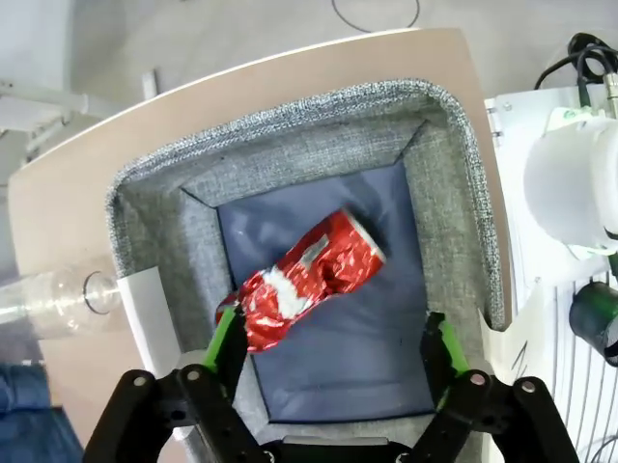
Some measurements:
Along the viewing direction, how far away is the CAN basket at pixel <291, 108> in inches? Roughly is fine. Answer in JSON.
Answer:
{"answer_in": 7}
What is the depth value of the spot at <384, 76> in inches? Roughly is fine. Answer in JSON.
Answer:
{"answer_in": 10}
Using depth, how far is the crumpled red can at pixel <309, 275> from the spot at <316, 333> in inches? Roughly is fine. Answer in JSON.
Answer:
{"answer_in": 3}
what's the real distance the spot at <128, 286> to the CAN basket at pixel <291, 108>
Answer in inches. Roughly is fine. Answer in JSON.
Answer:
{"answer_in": 6}
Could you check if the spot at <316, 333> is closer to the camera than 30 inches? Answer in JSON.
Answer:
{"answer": true}
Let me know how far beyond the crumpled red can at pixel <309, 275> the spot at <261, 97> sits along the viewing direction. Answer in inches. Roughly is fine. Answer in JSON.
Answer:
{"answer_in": 2}
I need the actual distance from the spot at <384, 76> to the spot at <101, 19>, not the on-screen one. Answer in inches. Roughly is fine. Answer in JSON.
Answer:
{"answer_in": 71}
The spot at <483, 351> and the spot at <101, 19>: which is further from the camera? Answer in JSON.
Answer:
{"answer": "spot at <101, 19>"}
